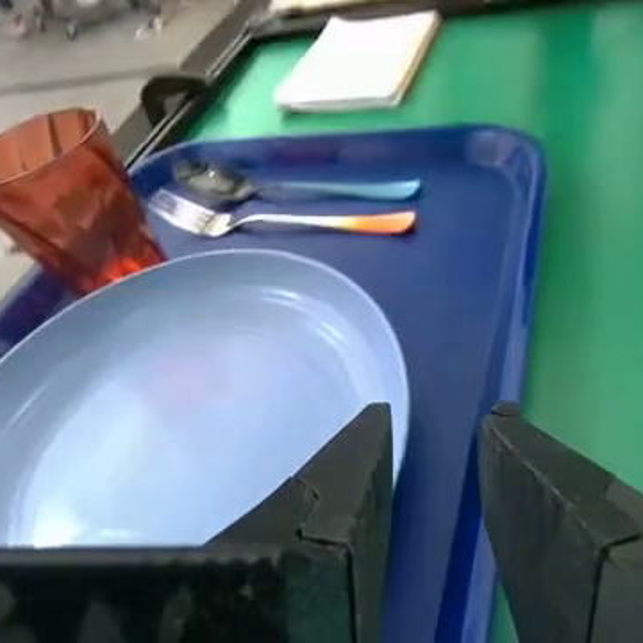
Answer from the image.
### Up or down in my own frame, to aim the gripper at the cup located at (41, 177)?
up

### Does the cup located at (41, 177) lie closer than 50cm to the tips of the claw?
yes

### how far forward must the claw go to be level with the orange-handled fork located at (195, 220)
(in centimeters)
38.3cm

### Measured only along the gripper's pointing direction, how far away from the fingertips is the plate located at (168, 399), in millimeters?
214mm

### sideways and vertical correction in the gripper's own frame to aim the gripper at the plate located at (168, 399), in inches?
5.5in to the left; 4.0in down

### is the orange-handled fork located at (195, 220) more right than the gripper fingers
no

